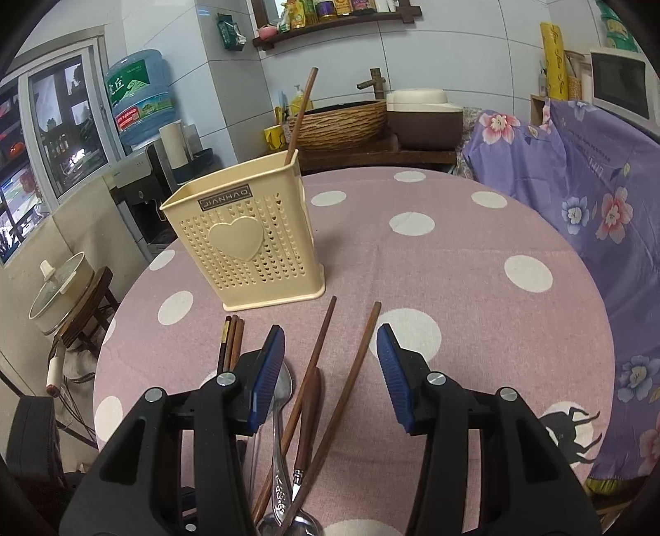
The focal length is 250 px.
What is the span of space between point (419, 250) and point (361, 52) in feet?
3.49

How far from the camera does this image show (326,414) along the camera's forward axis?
0.613 ft

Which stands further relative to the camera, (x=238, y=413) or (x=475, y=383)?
(x=475, y=383)

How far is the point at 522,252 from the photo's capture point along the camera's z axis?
0.28 metres

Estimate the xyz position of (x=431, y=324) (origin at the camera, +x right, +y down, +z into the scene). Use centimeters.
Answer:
(10.1, 5.8, 23.6)

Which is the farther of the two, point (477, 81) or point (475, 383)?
point (477, 81)

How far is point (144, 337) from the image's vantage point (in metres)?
0.29

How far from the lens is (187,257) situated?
0.44 m

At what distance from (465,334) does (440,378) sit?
0.563 ft

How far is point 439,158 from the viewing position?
0.66 m

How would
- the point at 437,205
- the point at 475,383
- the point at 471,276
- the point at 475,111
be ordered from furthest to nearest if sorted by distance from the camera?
the point at 475,111 > the point at 437,205 > the point at 471,276 > the point at 475,383

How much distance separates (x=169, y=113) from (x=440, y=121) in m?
0.99

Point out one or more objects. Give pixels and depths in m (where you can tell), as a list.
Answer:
- holder (248, 243): 0.243 m
- basin (342, 124): 0.721 m
- stool (86, 306)
- round table (454, 256): 0.303 m
- purple floral cloth (598, 198)
- water dispenser (140, 124)

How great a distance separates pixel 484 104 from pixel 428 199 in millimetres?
909

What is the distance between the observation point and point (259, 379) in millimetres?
80

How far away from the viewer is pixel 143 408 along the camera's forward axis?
53 mm

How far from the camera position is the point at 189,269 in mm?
408

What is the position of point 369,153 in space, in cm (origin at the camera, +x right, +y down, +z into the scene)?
(12.0, -34.6, 72.2)
